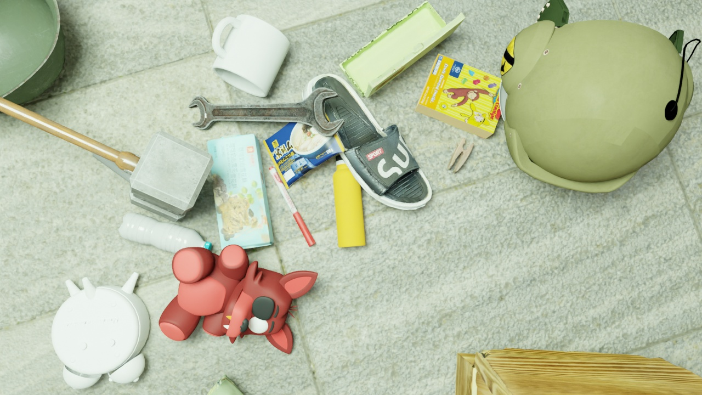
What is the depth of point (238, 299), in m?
0.674
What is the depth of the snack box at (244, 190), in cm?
78.0
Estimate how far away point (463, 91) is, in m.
0.793
